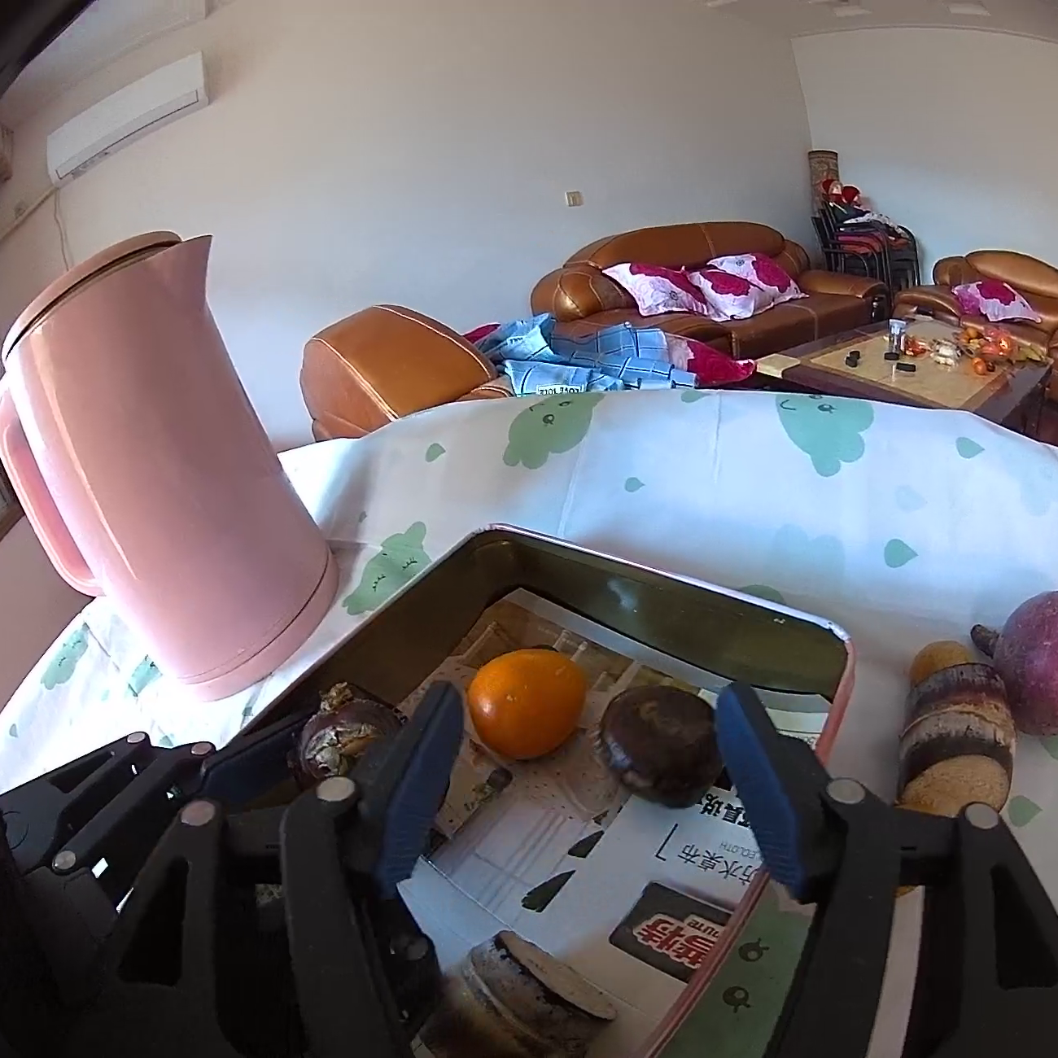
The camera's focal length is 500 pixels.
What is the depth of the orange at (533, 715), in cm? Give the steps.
True span ~ 3.5 cm
Edge pixels: (512, 651), (546, 753)
Span in the image = sqrt((546 - 512)**2 + (753 - 651)**2) = 108 px
Depth = focal length * true span / span in the image = 500 * 3.5 / 108 = 16.2 cm
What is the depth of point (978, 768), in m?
0.095
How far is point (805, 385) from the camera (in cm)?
126.4
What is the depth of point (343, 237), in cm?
170.3
